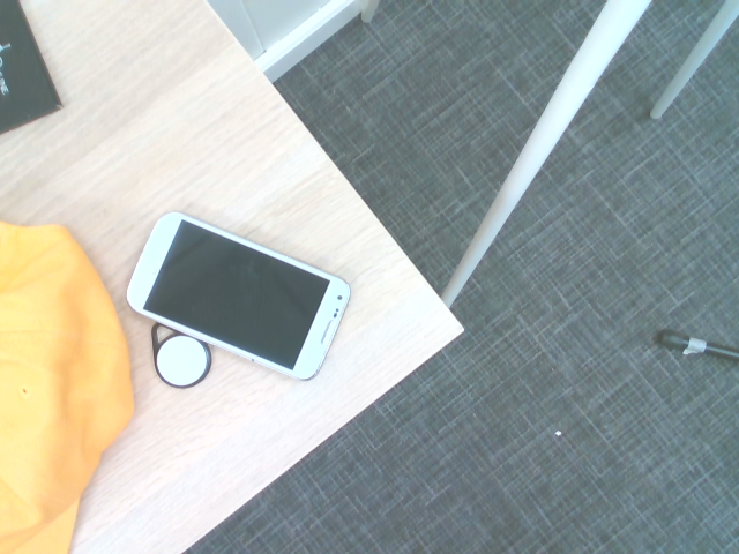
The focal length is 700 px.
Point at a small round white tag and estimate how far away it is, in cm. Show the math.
Pixel: (181, 359)
Edge pixels: (153, 350), (207, 372)
Span in pixels = √((207 − 153)² + (372 − 350)²) = 58 px
Real span ≈ 3.6 cm
Distance = focal length × real span / span in pixels = 700 × 3.6 / 58 = 43.4 cm
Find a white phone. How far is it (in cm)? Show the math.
Pixel: (240, 294)
Edge pixels: (141, 256), (334, 335)
Span in pixels = √((334 − 141)² + (335 − 256)²) = 209 px
Real span ≈ 12.8 cm
Distance = focal length × real span / span in pixels = 700 × 12.8 / 209 = 42.9 cm
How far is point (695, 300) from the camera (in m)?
1.184
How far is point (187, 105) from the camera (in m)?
0.441
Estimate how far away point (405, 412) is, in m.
1.172
